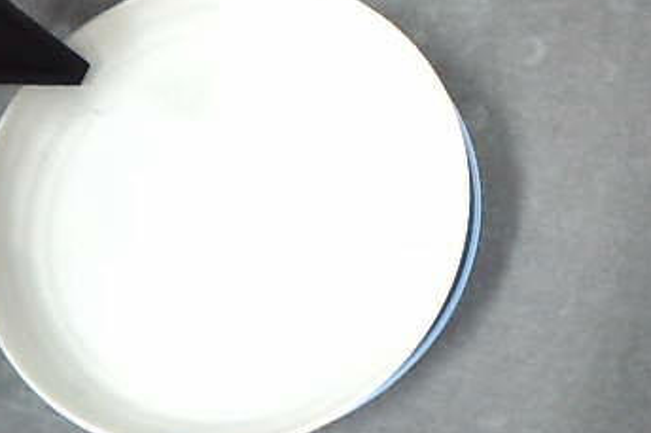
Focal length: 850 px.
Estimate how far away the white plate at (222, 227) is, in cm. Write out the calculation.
Real size ≈ 20.5 cm
Edge pixels: (43, 396), (403, 36)
Apparent size = √((403 - 43)² + (396 - 36)²) = 509 px
Distance from the camera = focal length × real size / apparent size = 850 × 20.5 / 509 = 34.2 cm
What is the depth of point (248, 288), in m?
0.363
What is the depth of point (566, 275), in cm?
36.3
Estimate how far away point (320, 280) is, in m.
0.363
